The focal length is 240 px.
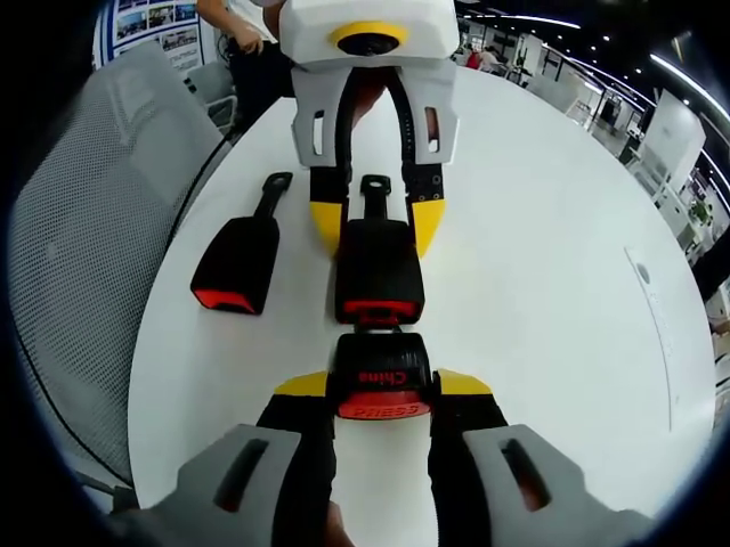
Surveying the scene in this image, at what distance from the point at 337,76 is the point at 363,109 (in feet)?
0.14

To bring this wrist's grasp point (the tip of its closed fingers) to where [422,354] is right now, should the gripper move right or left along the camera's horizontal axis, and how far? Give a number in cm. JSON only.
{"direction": "right", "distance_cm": 2.2}

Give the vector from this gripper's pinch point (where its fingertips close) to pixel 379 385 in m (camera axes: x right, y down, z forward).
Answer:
(-0.001, -0.007, -0.016)

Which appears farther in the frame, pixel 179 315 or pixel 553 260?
pixel 553 260

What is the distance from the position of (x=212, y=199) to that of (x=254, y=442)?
0.26 m

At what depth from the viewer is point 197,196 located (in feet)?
0.74

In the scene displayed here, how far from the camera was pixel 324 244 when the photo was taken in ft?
0.64

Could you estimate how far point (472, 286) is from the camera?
0.18 meters

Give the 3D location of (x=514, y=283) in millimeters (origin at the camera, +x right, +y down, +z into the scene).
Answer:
(123, 8, 186)

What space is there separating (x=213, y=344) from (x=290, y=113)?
0.42m

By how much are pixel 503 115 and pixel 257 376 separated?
0.67 meters

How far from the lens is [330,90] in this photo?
105 mm

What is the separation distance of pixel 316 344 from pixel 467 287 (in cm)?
11.9

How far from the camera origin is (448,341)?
155 mm

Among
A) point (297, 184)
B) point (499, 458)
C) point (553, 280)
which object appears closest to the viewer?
point (499, 458)

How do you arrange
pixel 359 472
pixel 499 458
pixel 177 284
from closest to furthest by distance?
pixel 499 458, pixel 359 472, pixel 177 284

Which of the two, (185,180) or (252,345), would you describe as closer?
(252,345)

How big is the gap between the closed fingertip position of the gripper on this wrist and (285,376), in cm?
5.9

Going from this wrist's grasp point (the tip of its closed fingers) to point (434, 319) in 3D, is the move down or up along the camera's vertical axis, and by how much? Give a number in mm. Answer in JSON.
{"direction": "up", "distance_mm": 30}

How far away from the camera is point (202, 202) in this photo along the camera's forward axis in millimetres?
221

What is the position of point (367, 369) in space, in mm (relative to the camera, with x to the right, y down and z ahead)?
(-3, 48, 115)

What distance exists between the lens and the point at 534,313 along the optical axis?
0.557 feet

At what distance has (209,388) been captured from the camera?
0.399 ft

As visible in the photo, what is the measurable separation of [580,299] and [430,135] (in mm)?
217

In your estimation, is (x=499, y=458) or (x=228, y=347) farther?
(x=228, y=347)

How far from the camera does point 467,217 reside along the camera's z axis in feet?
0.74

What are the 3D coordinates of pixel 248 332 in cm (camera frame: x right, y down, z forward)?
(-8.6, 4.0, 14.8)
